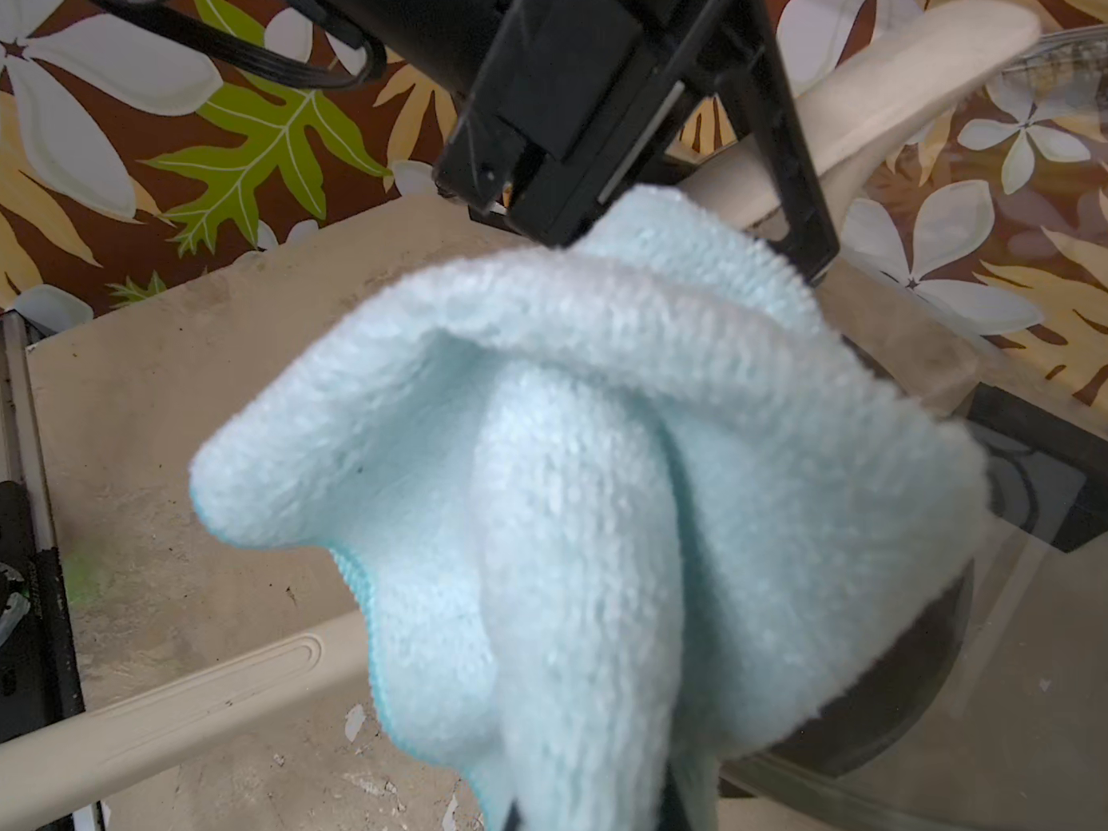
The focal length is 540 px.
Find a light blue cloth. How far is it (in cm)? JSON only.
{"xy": [573, 463], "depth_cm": 6.4}
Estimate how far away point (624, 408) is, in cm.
6.7
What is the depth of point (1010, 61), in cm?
12.9
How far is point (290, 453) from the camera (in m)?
0.066
